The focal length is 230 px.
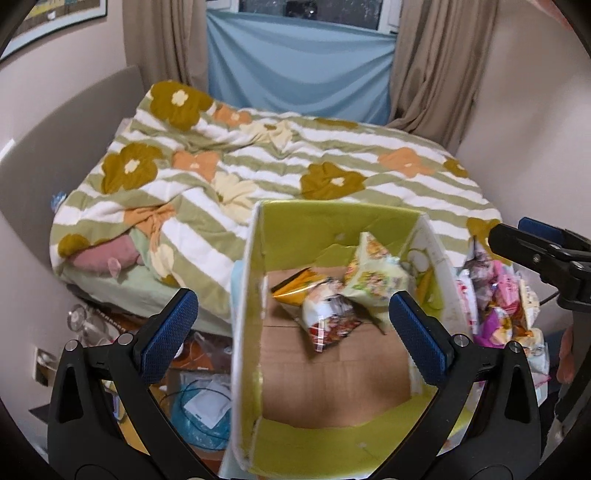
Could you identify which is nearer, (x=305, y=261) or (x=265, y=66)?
(x=305, y=261)

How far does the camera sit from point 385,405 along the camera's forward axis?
22.1cm

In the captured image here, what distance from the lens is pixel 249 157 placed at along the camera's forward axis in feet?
2.83

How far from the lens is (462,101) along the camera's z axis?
98.6cm

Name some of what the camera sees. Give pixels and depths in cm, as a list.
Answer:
- pale green snack bag [373, 277]: 27.2 cm

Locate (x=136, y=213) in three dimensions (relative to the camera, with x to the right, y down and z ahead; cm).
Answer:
(-46.5, -3.9, 54.8)

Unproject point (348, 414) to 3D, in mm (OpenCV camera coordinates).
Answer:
(71, 246, 216)

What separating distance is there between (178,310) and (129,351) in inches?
1.29

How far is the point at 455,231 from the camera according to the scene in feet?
2.31

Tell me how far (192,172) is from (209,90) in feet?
2.71

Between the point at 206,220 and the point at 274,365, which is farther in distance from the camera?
the point at 206,220

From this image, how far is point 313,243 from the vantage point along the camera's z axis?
13.21 inches

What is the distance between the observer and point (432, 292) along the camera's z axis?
26.6cm

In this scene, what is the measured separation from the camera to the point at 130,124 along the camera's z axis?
0.78 metres

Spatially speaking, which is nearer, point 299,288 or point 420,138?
point 299,288

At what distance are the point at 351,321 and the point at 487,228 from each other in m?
0.86

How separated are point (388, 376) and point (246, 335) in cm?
22.0

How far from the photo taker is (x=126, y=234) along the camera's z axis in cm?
51.9
